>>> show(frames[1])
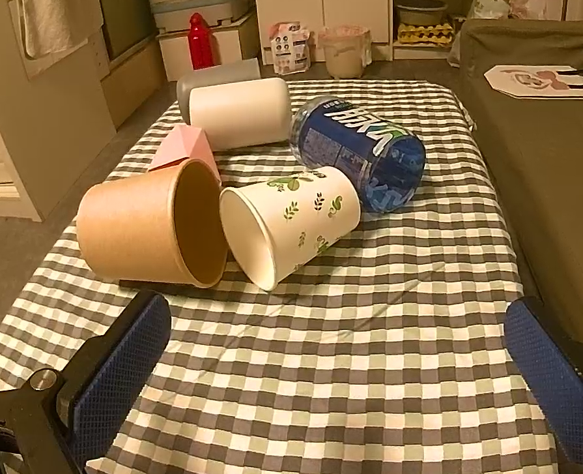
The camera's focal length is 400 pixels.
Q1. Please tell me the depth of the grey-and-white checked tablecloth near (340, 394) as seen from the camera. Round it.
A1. about 21 cm

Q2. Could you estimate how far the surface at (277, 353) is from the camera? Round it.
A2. about 24 cm

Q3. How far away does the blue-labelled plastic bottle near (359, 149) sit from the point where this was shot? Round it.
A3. about 28 cm

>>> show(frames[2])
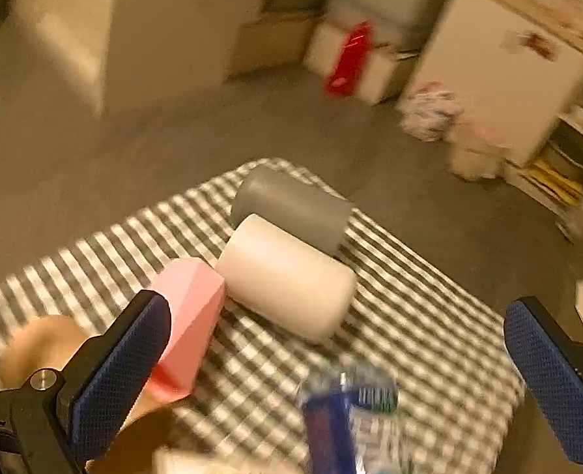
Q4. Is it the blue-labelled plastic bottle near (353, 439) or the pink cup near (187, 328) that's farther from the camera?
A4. the pink cup

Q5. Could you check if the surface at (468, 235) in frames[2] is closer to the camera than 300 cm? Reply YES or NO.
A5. YES

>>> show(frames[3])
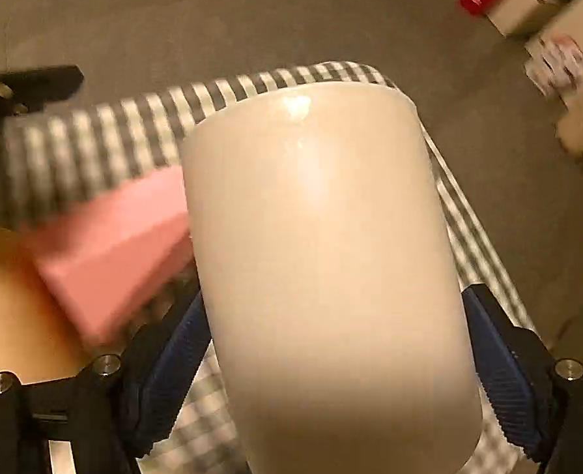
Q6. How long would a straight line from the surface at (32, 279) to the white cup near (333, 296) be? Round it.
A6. about 14 cm

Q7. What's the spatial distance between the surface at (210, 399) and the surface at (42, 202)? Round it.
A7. about 15 cm

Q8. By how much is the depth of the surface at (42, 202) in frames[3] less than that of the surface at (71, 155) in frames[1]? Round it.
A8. 114 cm

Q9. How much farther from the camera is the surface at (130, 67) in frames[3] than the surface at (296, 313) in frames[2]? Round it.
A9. 53 cm

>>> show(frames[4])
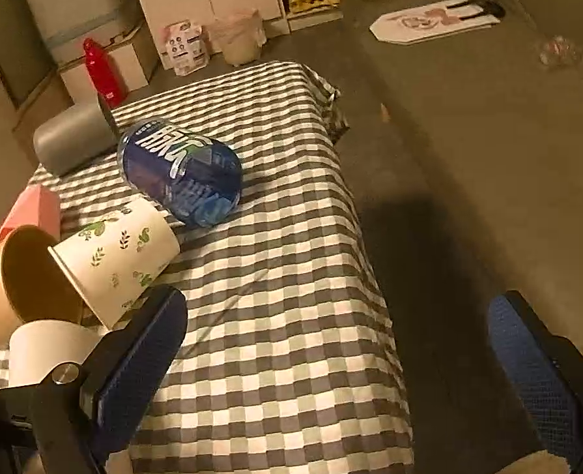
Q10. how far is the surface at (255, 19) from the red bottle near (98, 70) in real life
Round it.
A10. about 82 cm

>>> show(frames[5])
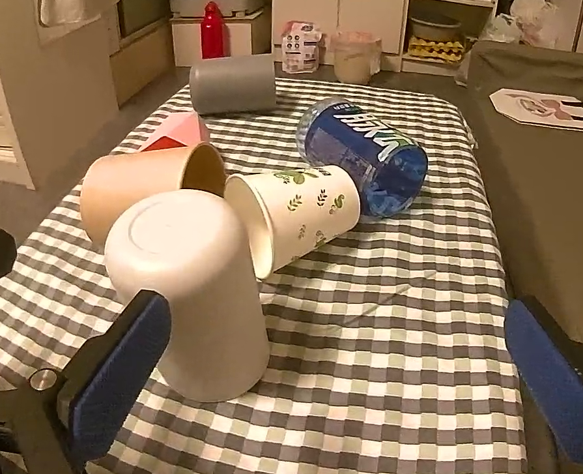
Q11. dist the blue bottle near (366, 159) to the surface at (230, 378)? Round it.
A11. about 18 cm

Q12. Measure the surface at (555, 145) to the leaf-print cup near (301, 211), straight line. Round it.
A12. about 84 cm

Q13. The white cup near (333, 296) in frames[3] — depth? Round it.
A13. about 8 cm

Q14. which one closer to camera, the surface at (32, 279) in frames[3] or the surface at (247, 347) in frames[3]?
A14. the surface at (247, 347) in frames[3]

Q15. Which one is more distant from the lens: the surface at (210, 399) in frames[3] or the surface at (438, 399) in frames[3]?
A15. the surface at (210, 399) in frames[3]

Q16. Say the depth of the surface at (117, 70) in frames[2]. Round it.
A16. about 113 cm

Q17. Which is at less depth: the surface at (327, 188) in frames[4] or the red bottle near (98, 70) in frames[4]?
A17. the surface at (327, 188) in frames[4]

